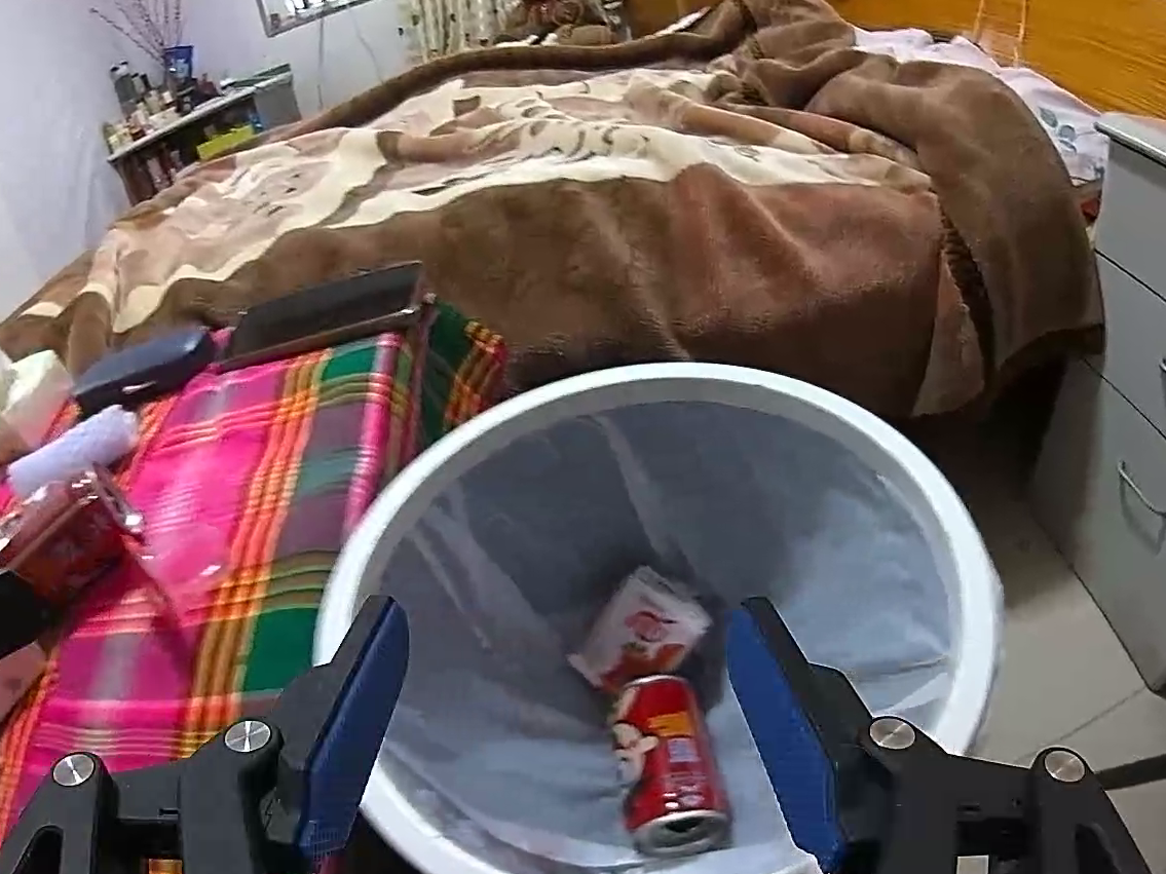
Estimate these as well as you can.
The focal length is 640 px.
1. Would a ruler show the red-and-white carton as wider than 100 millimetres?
No.
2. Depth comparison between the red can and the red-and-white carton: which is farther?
The red-and-white carton.
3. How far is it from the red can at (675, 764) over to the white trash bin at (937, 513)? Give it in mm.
162 millimetres.
